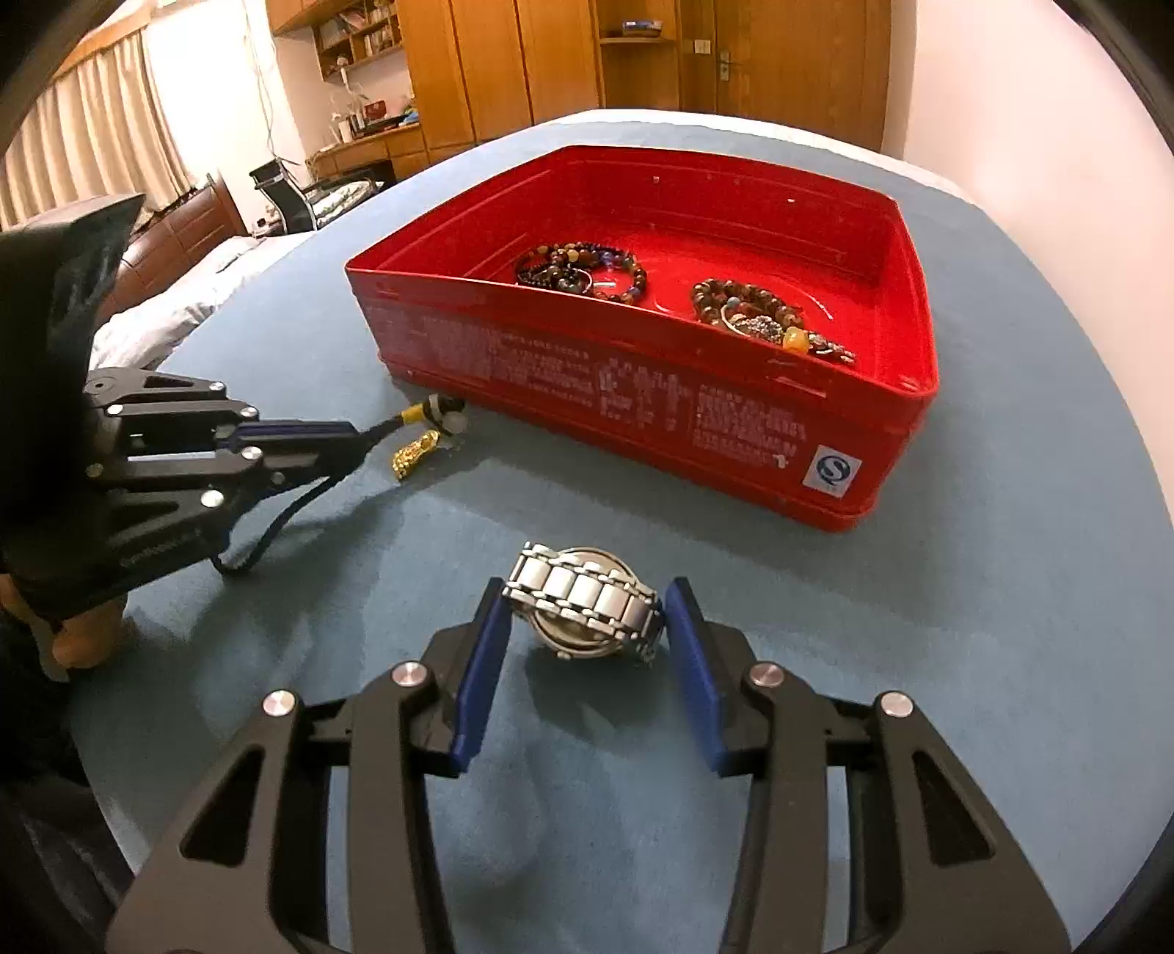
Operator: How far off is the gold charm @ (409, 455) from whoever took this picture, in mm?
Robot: 181
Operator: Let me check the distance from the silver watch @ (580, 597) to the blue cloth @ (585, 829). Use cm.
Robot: 6.9
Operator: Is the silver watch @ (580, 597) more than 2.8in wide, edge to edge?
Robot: No.
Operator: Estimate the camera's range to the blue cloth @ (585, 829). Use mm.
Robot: 97
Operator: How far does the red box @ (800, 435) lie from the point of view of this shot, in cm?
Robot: 12.4
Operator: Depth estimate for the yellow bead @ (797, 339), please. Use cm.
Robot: 18.9
